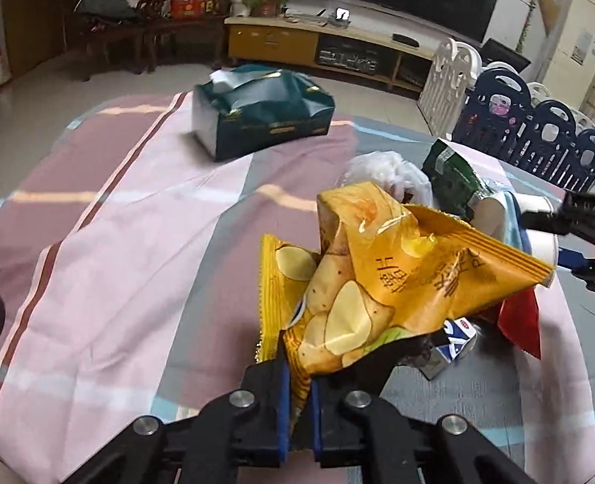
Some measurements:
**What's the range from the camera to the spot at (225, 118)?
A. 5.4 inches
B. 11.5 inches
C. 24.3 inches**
B

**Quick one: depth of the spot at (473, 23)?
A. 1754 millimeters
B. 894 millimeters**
A

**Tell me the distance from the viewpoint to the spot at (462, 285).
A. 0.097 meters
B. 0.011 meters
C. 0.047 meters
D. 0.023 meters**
A

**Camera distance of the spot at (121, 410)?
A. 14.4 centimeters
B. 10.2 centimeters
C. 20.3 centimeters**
A

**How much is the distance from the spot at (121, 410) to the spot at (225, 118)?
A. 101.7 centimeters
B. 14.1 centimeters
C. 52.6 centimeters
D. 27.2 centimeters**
D

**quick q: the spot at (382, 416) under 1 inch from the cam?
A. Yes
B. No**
B

